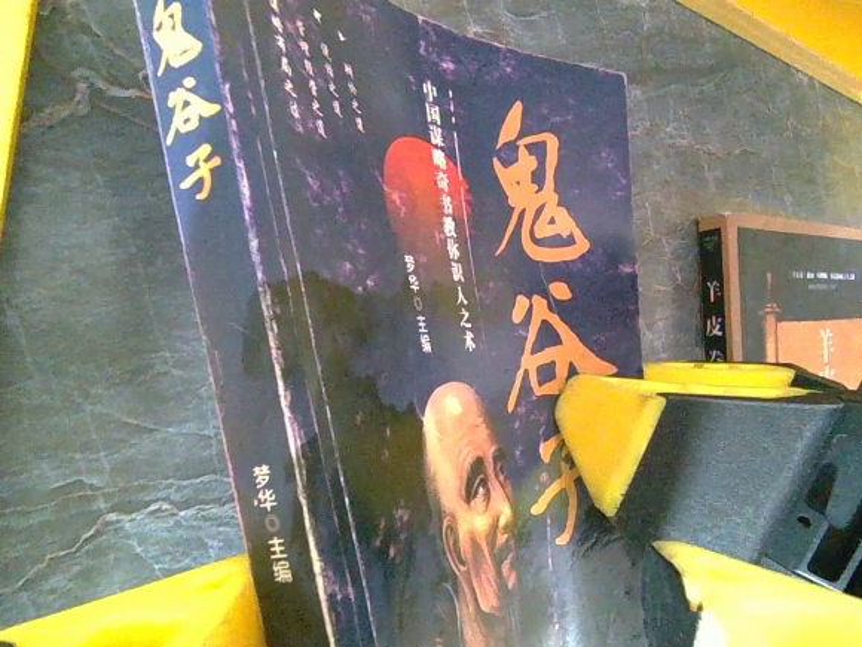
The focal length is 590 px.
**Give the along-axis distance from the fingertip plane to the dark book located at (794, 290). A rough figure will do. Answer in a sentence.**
The approach depth from the fingertips to the dark book located at (794, 290) is about 0.17 meters.

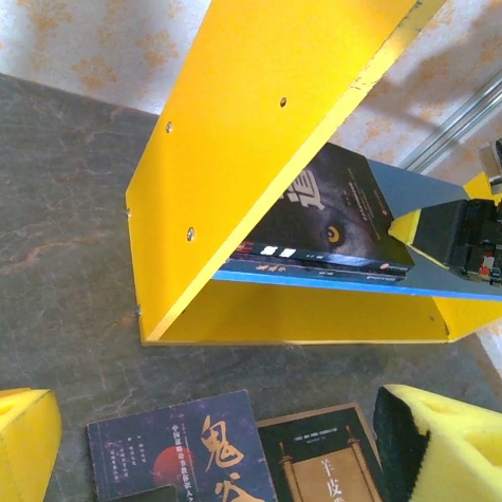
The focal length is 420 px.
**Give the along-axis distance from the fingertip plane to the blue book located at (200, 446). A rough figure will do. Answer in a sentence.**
The approach depth from the fingertips to the blue book located at (200, 446) is about 0.18 meters.

